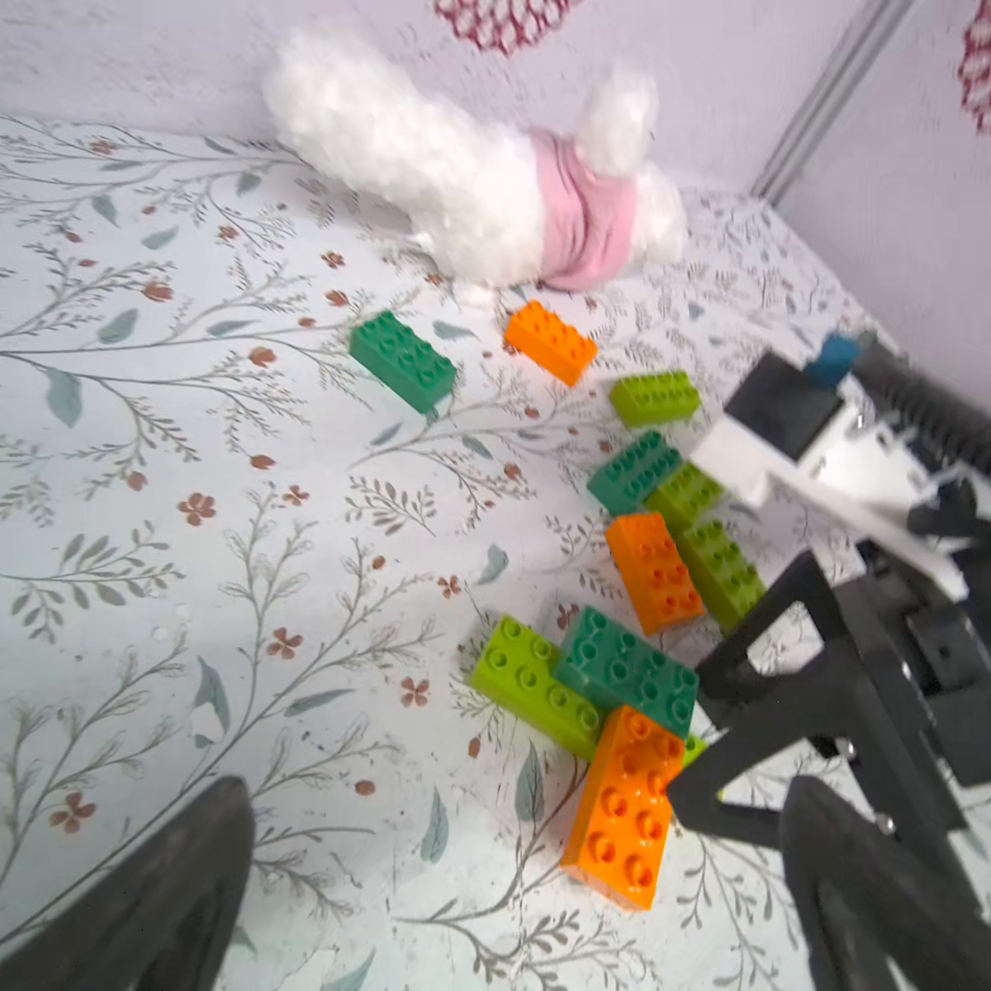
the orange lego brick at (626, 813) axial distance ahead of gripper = 8.5 cm
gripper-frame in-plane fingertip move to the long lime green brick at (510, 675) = 0.7 cm to the left, 10.1 cm down
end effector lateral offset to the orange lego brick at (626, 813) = 4.2 cm to the right
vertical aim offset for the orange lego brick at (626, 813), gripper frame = 12.7 cm down
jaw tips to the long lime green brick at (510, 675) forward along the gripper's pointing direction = 13.2 cm
